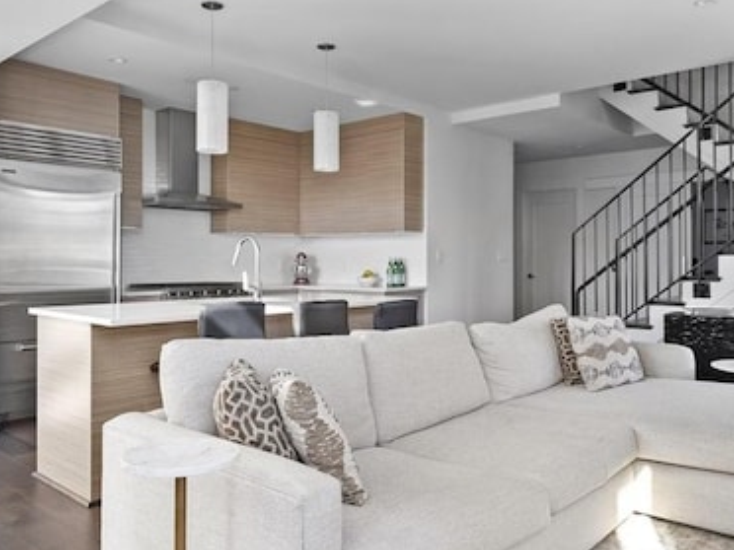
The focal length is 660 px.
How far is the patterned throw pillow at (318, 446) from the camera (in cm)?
189.1
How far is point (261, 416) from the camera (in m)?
1.902
